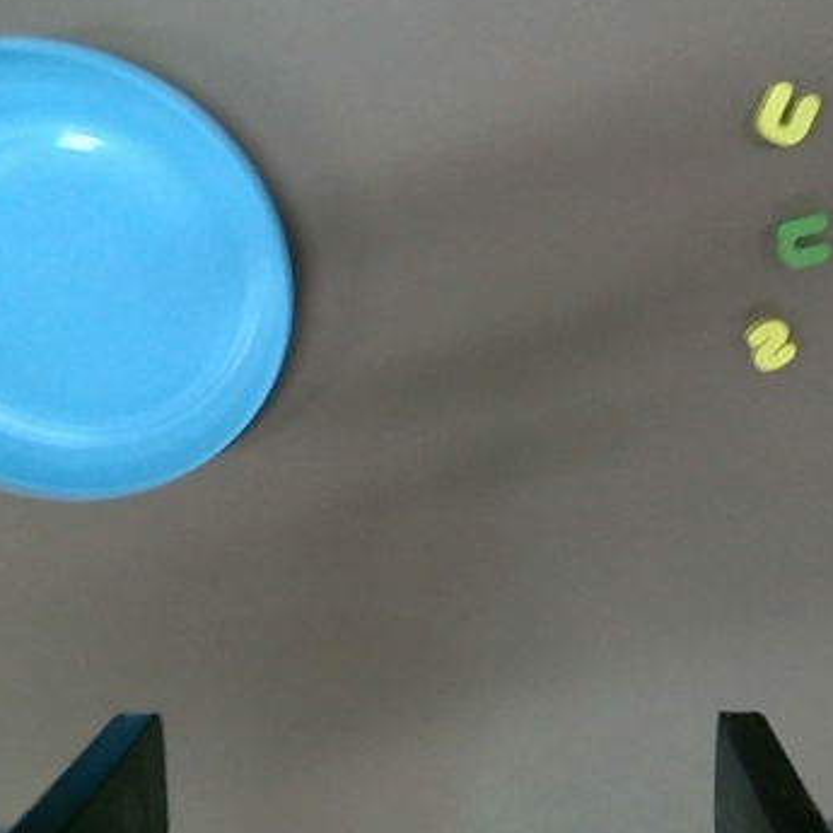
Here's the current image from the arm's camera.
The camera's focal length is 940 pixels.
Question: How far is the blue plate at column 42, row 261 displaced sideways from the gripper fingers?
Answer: Left 192 millimetres

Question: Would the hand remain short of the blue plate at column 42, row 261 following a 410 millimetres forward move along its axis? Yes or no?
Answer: No

